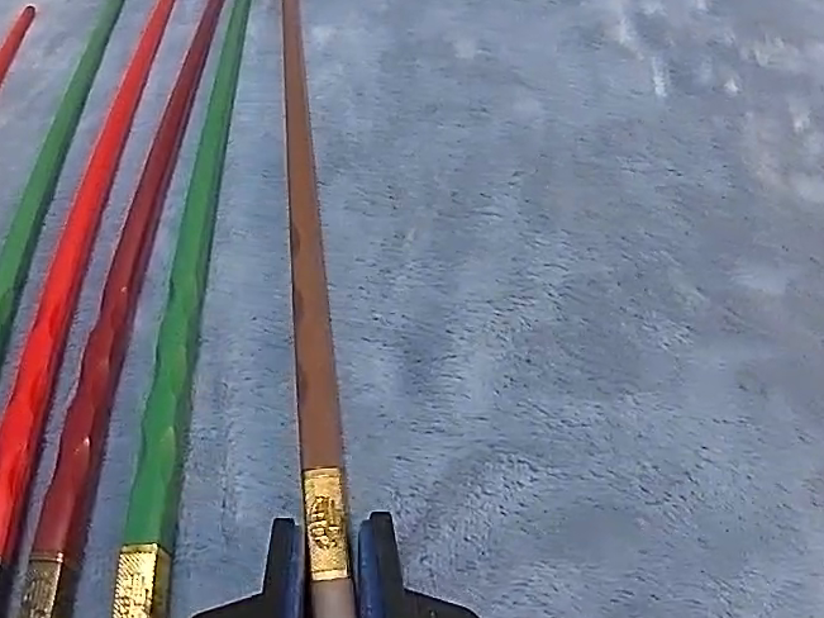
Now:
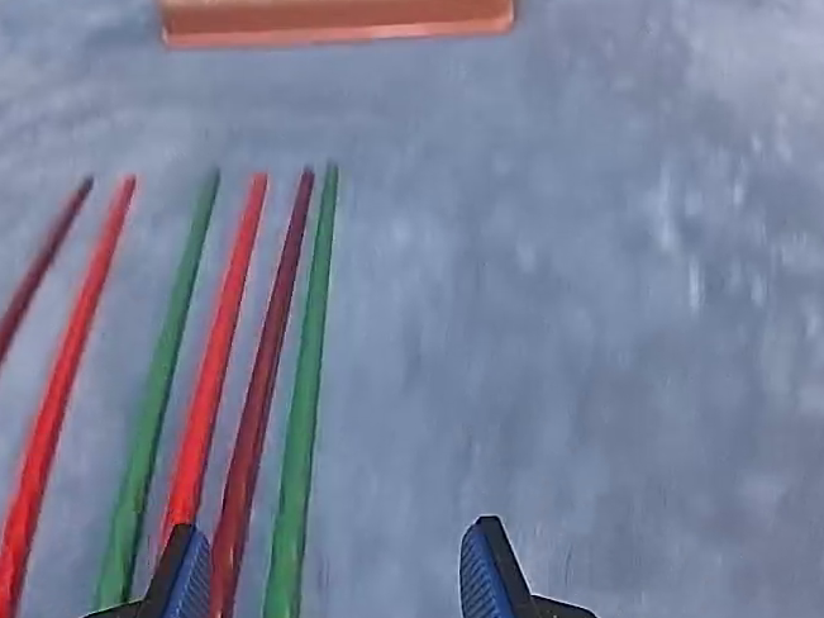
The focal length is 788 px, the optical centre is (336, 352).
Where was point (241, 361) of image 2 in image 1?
[134, 163]
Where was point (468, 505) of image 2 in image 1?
[402, 297]
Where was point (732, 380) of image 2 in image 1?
[712, 169]
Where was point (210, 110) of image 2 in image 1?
out of view
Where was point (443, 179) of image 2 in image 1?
out of view
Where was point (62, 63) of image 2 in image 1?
out of view
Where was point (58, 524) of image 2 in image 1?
out of view
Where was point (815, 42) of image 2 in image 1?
out of view
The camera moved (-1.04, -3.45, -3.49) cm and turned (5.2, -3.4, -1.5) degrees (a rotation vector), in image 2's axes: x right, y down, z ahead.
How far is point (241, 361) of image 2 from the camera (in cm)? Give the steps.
In image 1: (134, 163)
Lens distortion: too large to triangulate
Depth ≈ 23.3 cm
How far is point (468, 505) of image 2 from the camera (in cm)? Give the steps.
In image 1: (402, 297)
Lens distortion: small
With the camera's turn undone = (402, 297) rotated by (-5.2, 3.4, 1.5) degrees = (450, 371)
Disparity in y = 371 − 505 = -134 px
Pixels from centre = 371 − 352 = 19 px
Depth = (focal length × move down − pixels from centre × move ahead) / disparity = (788 × (-3.45) − 19 × (-3.49)) / (-134) = (-2718.6 − (-66.31)) / (-134) = -2652.29 / (-134) = 19.8 cm
